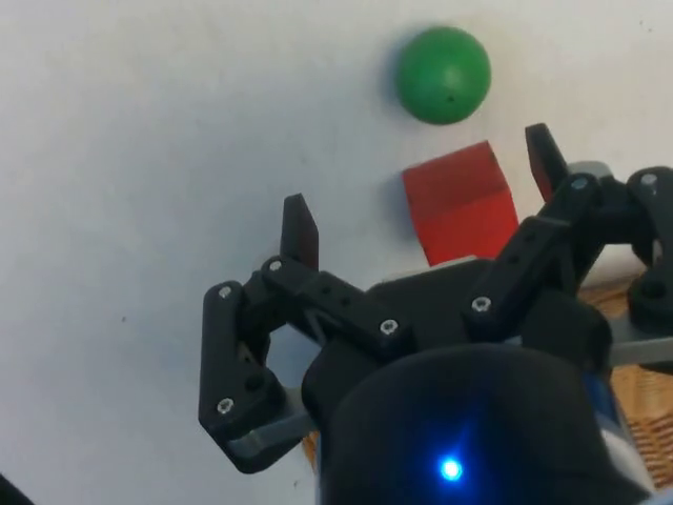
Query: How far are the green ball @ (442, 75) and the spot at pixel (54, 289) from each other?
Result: About 27.3 centimetres
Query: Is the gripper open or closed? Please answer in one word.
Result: Open
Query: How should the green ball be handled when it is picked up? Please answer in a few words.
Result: Grip gently to prevent rolling.
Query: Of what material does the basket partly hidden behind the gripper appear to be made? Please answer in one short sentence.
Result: The basket appears to be made of woven wicker.
